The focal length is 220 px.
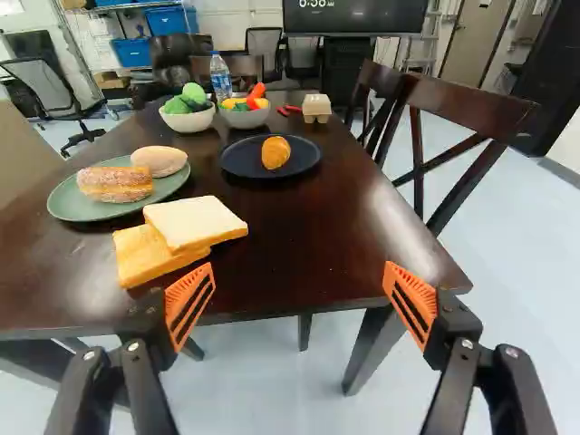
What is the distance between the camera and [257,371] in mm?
801

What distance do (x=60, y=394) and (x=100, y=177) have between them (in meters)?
0.410

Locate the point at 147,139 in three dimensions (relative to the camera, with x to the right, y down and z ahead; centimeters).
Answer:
(-47.0, -27.3, 66.0)

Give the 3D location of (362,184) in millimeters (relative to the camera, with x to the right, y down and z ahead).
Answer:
(135, -90, 455)

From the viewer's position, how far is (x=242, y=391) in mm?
751

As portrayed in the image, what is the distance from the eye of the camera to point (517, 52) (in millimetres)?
3723

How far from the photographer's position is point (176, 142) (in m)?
0.633

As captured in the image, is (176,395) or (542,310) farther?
(542,310)

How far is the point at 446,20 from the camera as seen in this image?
3.447 meters

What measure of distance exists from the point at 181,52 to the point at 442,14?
405.8cm

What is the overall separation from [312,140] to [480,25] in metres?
5.368

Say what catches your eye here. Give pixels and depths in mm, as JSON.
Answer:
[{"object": "dark plate", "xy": [236, 169], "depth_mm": 491}, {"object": "bottle", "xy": [220, 77], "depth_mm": 635}, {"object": "small carton", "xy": [316, 109], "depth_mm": 710}, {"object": "green plate", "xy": [82, 214], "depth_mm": 371}, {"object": "croissant", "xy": [275, 153], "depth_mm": 492}]

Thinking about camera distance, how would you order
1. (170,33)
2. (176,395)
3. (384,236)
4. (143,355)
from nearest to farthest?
(143,355) < (384,236) < (176,395) < (170,33)

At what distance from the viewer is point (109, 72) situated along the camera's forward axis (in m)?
2.976

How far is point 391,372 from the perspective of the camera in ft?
2.603

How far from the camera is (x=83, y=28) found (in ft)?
7.871

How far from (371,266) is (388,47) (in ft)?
15.218

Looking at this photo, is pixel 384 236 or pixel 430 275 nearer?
pixel 430 275
